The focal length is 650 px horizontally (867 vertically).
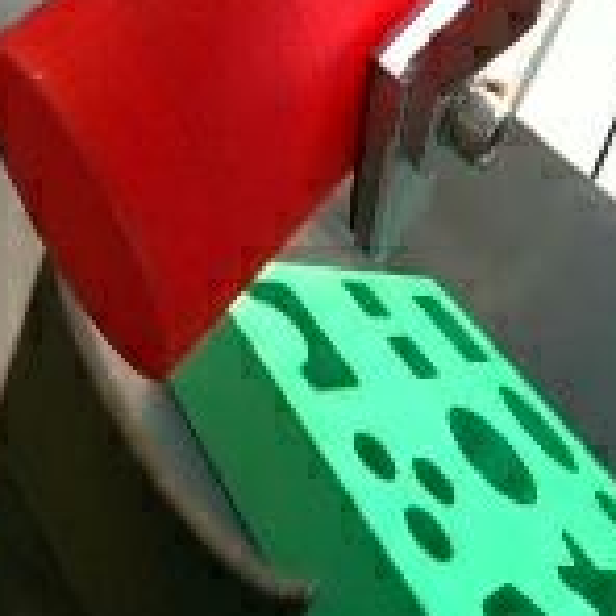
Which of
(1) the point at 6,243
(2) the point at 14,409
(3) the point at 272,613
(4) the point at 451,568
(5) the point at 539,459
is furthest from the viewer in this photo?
(5) the point at 539,459

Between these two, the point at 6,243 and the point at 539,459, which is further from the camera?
the point at 539,459

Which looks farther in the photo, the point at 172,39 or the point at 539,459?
the point at 539,459

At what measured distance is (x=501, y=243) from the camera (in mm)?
566

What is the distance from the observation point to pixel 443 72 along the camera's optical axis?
109 mm

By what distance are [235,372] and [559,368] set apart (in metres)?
0.34

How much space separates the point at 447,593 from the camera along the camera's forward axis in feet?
0.80

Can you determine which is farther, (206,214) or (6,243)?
(6,243)

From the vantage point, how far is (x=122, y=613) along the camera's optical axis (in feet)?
0.65

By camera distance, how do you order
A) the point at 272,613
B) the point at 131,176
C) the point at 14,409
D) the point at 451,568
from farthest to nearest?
1. the point at 451,568
2. the point at 14,409
3. the point at 272,613
4. the point at 131,176

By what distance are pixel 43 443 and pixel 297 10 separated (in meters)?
0.16

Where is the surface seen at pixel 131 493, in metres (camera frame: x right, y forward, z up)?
(-0.053, 0.194, -0.041)

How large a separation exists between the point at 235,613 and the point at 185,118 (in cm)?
11.5

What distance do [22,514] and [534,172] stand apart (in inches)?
18.45

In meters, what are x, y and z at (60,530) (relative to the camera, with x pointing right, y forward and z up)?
(-0.082, 0.212, -0.055)

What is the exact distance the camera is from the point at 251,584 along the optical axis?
17.3 centimetres

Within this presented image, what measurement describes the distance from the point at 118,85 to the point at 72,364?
4.95 inches

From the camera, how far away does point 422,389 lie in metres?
0.35

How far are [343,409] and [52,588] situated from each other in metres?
0.13

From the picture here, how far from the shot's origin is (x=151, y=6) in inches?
3.96

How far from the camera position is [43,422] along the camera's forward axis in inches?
8.45

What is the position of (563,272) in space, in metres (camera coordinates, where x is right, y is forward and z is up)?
(0.209, 0.546, 0.023)

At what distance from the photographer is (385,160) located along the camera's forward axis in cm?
11.9
